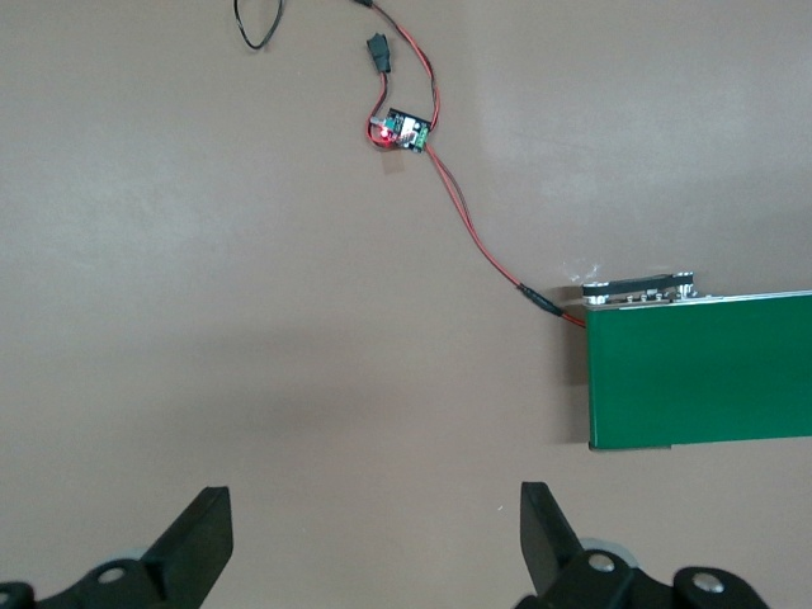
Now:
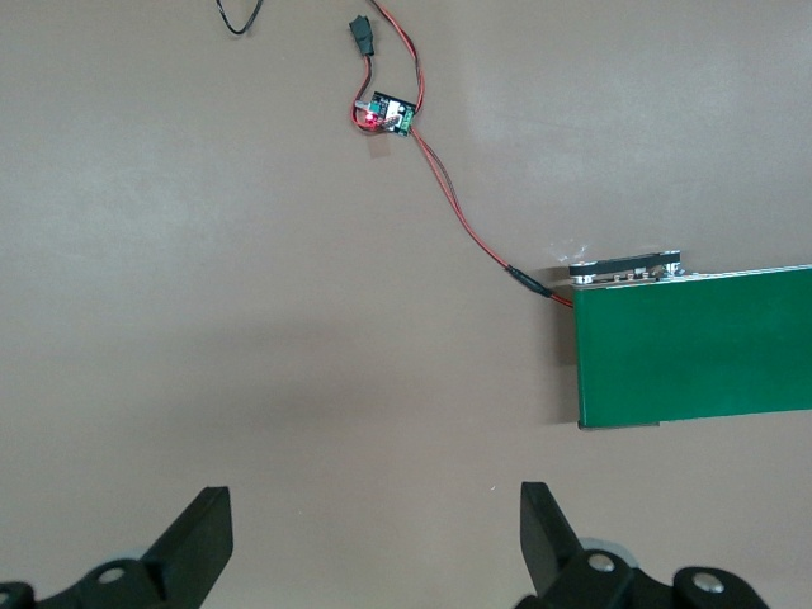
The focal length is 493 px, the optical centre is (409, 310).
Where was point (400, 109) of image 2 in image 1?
[415, 126]
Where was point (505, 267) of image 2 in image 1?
[517, 285]
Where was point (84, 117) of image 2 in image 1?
[99, 127]
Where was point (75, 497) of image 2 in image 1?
[75, 510]
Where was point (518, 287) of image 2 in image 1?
[529, 305]
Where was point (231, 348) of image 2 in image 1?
[239, 361]
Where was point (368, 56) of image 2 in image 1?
[385, 73]
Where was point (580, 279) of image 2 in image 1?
[593, 300]
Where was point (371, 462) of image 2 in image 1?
[377, 479]
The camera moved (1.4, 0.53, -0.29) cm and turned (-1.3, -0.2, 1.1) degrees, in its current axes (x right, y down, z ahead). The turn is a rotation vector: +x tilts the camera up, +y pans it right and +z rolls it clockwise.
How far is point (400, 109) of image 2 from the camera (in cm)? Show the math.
In image 1: (415, 126)
Lens distortion: small
Without the rotation = (415, 126) rotated by (1.3, 0.2, -1.1) degrees = (413, 113)
Parallax in x = 413 − 400 = 13 px
Pixels from centre = 413 − 409 = 4 px
Depth = (focal length × move right − pixels from centre × move ahead) / parallax = (493 × 1.4 − 4 × (-0.29)) / 13 = (690.2 − (-1.16)) / 13 = 691.36 / 13 = 53.2 cm
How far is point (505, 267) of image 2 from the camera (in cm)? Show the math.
In image 1: (517, 285)
Lens distortion: small
Without the rotation = (517, 285) rotated by (1.3, 0.2, -1.1) degrees = (518, 272)
Parallax in x = 518 − 505 = 13 px
Pixels from centre = 518 − 409 = 109 px
Depth = (focal length × move right − pixels from centre × move ahead) / parallax = (493 × 1.4 − 109 × (-0.29)) / 13 = (690.2 − (-31.61)) / 13 = 721.81 / 13 = 55.5 cm
